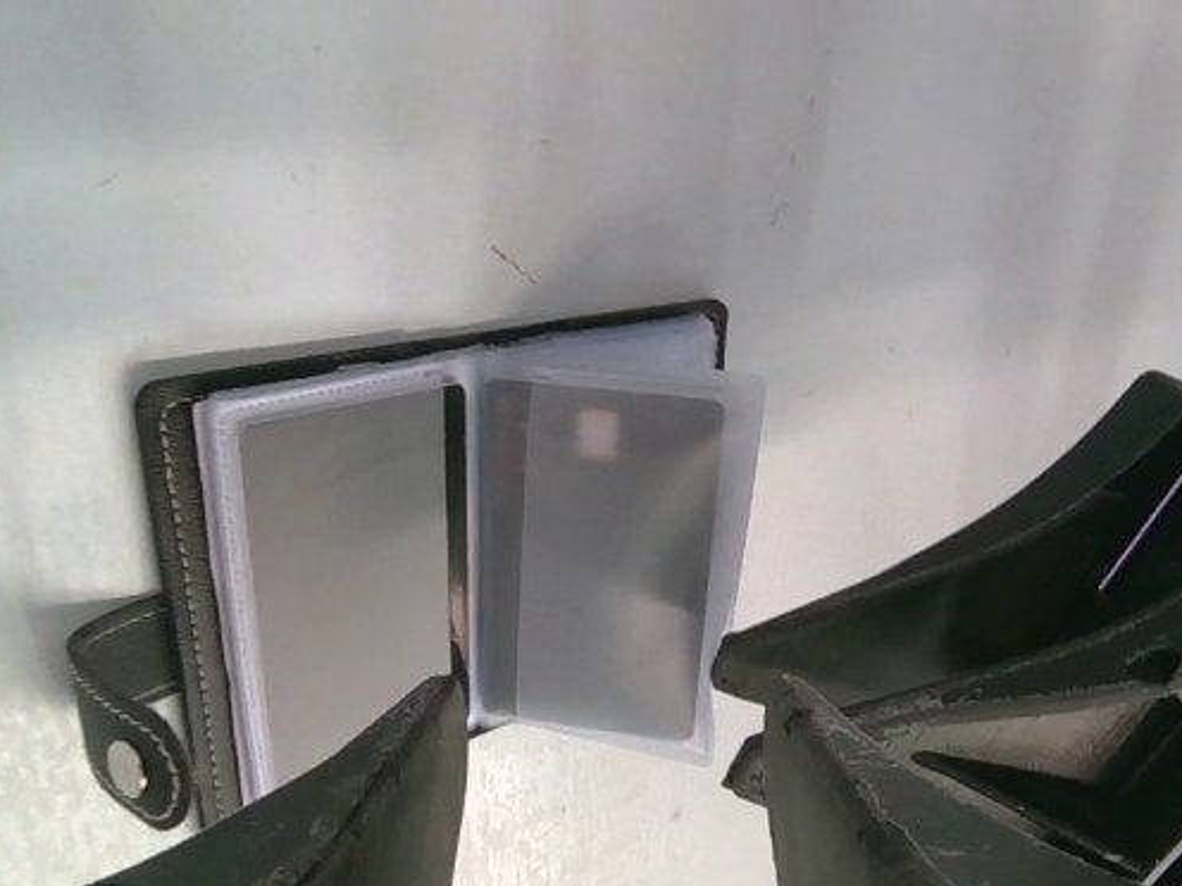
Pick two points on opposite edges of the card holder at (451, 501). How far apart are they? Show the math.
Actual span ≈ 12.5 cm
Edge pixels: (132, 604), (744, 524)
Span in the image = sqrt((744 - 132)^2 + (604 - 524)^2) = 617 px
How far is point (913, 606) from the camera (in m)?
0.23
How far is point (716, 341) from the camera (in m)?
0.29
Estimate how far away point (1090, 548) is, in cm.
23.0
